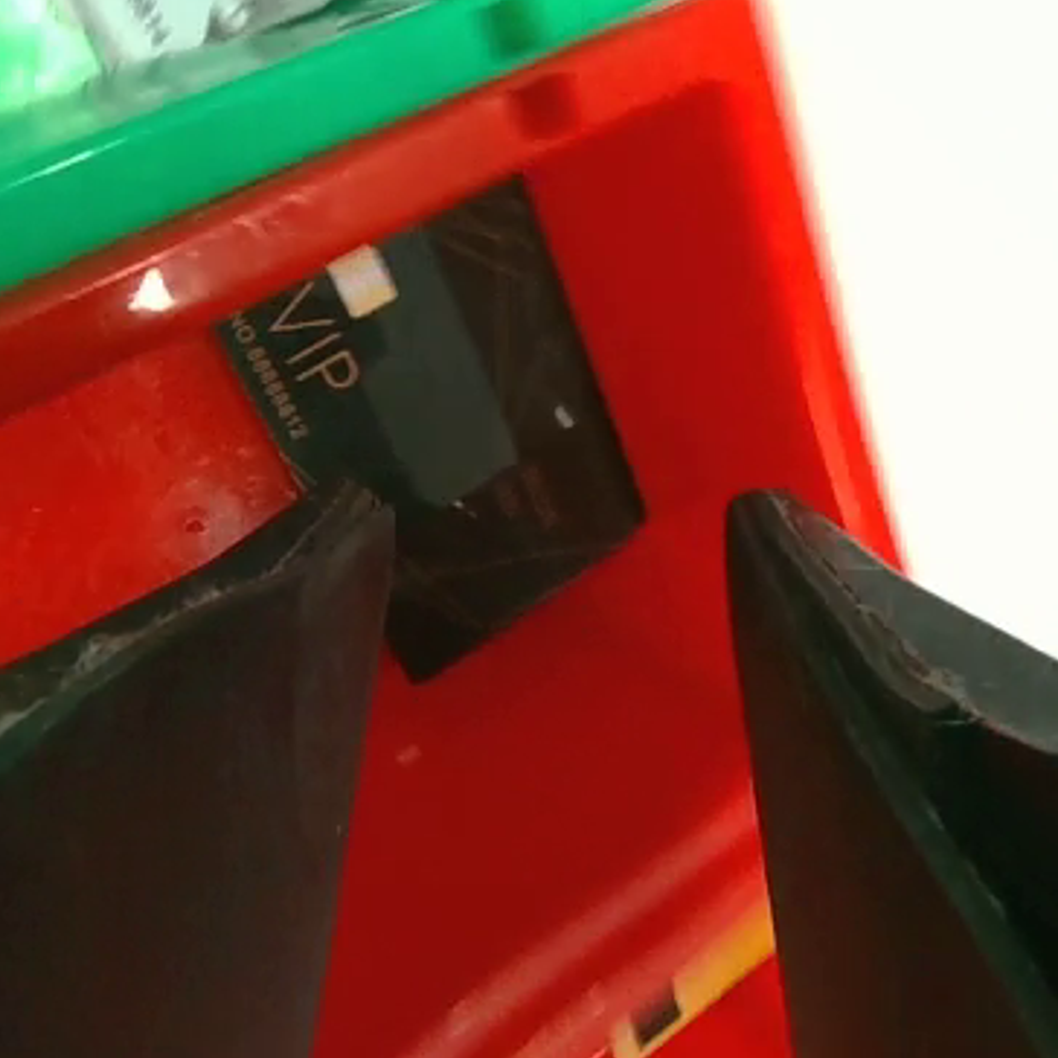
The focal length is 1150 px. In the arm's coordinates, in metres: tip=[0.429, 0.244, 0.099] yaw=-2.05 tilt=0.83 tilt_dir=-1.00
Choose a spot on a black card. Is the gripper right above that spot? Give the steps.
Black card: at (437, 417)
Where the gripper would land: (386, 411)
Gap right in the image ≈ 0.010 m
Gap up in the image ≈ -0.002 m
Image right, in the arm's axes = (cos(yaw), sin(yaw)) = (cos(-2.05), sin(-2.05)) = (-0.461, -0.887)
Image up, in the arm's axes = (-sin(yaw), cos(yaw)) = (0.887, -0.461)
Move = gap right * image right + gap up * image up = 0.010 * (-0.461, -0.887) + (-0.002) * (0.887, -0.461) = (-0.006, -0.008) m
Target = tip + move = (0.429, 0.244) + (-0.006, -0.008) = (0.423, 0.236) m
Length of the move = sqrt((-0.006)^2 + (-0.008)^2) = 0.010 m
Lined up (within 0.02 m)? 0.010 < 0.02, so yes
